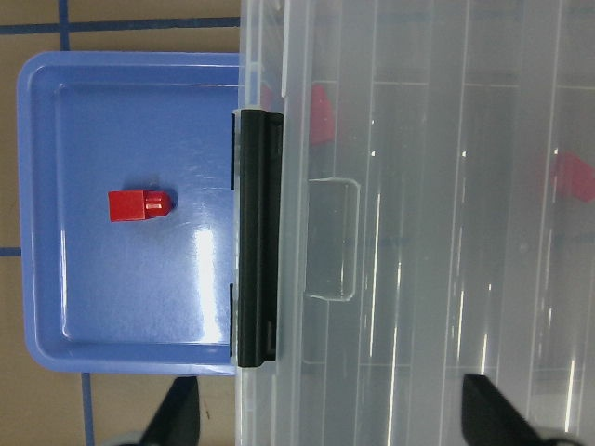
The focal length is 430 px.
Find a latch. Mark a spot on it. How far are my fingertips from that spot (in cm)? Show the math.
Where the fingertips would meet: pixel (333, 379), depth ≈ 16.0 cm
Latch: pixel (257, 236), depth ≈ 29.8 cm
Ahead = object depth - fingertip depth = 29.8 - 16.0 = 13.8 cm
Right of the fingertips ≈ -4.3 cm
Down from the fingertips ≈ -4.9 cm
Total distance = √(ahead² + right² + down²) = √(13.8² + (-4.3)² + (-4.9)²) = 15.3 cm
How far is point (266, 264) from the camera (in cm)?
30.2
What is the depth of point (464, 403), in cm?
14.4
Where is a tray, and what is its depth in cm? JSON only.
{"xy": [121, 288], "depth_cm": 47.8}
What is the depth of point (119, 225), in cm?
47.3
